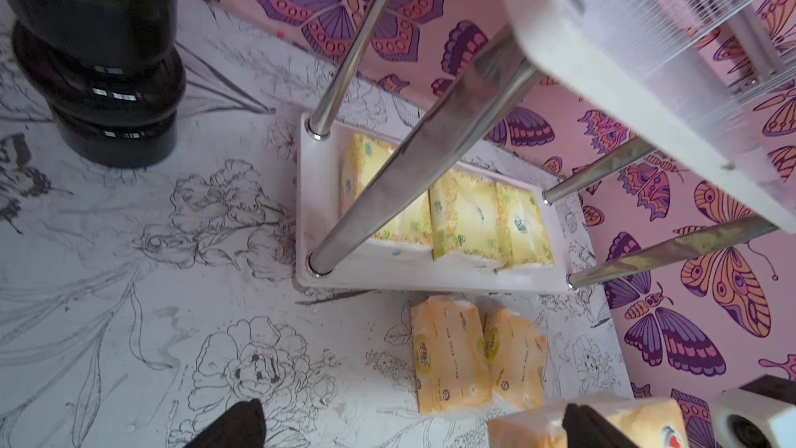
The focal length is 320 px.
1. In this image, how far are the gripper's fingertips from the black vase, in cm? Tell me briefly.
The gap from the gripper tips to the black vase is around 29.4 centimeters.
